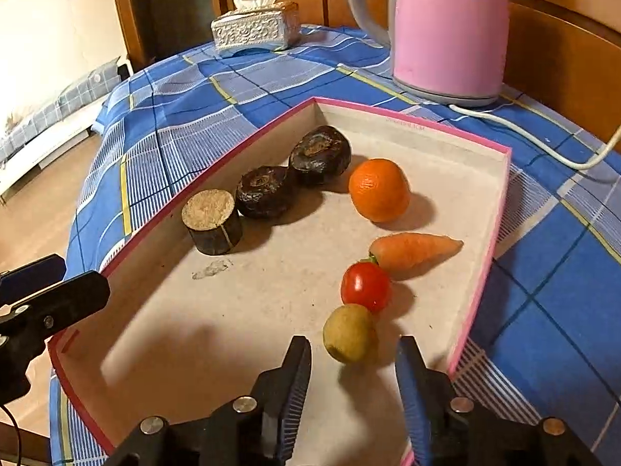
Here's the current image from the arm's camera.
Discarding the one that sits higher in the picture, which of the carrot or the tan round fruit at (349, 332) is kept?
=> the tan round fruit
To slide the carrot toward the centre of the photo, which side of it should you push on, left or right?
=> right
If a marble started at the carrot and rolled straight toward the right edge of the photo, would it cross the photo's centre line?
=> no
